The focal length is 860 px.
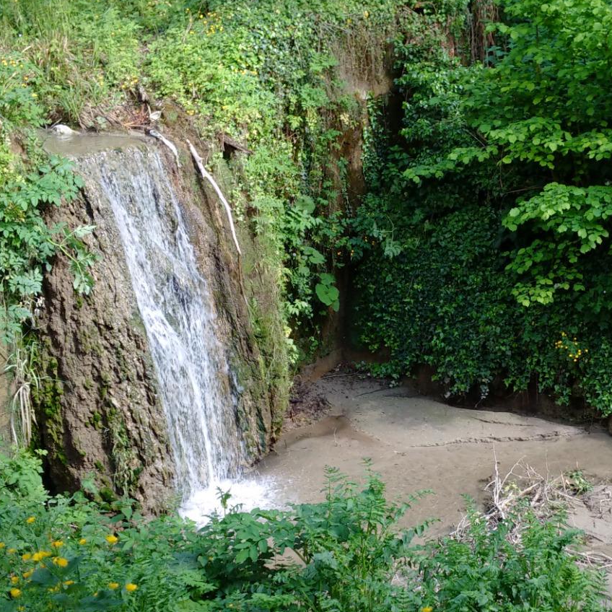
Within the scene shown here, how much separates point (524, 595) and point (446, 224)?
20.4ft

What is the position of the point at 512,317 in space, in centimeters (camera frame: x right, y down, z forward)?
(234, 13, 961)

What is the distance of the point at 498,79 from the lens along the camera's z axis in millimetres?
9684

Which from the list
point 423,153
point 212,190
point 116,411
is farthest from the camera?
point 423,153

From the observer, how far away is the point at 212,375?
802 cm

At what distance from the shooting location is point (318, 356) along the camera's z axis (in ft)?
34.4

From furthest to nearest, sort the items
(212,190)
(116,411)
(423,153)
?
(423,153), (212,190), (116,411)

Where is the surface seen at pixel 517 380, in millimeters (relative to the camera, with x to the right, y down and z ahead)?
(2399, 844, 9578)

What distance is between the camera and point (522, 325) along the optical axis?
9.54m

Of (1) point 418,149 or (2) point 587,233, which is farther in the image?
(1) point 418,149

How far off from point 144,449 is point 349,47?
5675 mm

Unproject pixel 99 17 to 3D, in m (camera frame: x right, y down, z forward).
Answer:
(-2.02, -2.84, 9.08)

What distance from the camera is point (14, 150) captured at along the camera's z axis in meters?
7.00

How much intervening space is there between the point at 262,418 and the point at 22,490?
286 cm

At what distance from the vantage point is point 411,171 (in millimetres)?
10016

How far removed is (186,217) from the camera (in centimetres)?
802

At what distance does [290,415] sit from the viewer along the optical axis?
944 cm

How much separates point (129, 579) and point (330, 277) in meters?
5.97

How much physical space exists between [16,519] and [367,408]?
5077 mm

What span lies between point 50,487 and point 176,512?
1.00 metres

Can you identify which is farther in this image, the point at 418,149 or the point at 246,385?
the point at 418,149

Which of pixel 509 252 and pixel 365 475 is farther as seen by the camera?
pixel 509 252

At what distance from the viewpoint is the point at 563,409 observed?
9363mm
